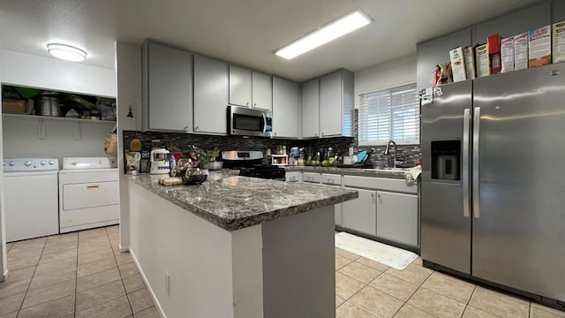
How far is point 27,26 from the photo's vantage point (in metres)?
2.24

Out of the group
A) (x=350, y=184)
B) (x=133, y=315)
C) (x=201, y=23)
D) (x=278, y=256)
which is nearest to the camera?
(x=278, y=256)

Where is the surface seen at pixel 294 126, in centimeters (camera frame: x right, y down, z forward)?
(20, -55, 393)

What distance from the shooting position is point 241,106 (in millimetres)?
3244

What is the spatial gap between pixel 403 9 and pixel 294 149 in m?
2.49

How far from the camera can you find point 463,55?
197 cm

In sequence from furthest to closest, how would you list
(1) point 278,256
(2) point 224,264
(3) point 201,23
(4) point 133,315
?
(3) point 201,23 → (4) point 133,315 → (1) point 278,256 → (2) point 224,264

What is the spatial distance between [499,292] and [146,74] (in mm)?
3777

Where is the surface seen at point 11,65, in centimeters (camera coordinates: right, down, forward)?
(-335, -115, 284)

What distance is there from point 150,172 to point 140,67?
1236 mm

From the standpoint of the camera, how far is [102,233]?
10.5 ft

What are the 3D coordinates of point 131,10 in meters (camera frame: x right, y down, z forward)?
(-1.31, -1.29, 1.99)

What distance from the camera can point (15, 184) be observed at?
2.84 meters

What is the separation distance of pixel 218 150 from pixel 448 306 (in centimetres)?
300

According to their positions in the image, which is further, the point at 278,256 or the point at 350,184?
the point at 350,184

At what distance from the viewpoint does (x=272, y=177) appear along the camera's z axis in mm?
3242

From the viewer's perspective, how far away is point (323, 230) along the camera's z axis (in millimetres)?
1158

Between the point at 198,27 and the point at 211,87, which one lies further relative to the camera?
the point at 211,87

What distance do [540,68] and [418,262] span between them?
1.83m

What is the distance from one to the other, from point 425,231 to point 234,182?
6.03 feet

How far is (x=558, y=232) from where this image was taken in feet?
5.08

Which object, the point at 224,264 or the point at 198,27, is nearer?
the point at 224,264

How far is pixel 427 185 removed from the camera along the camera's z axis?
2.11 metres
